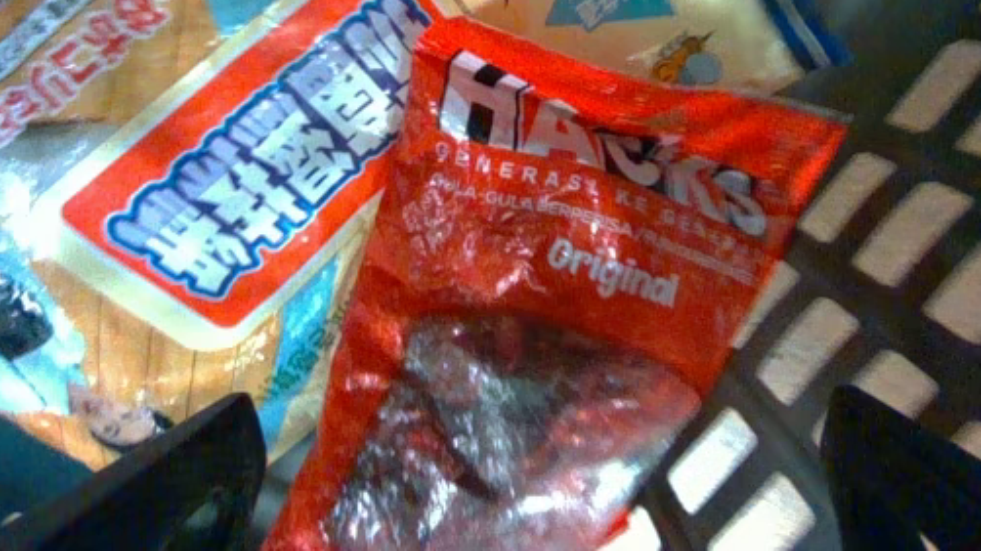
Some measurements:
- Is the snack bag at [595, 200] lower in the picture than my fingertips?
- No.
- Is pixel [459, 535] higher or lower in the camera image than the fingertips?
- Lower.
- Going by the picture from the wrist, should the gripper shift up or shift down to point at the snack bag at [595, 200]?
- Up.
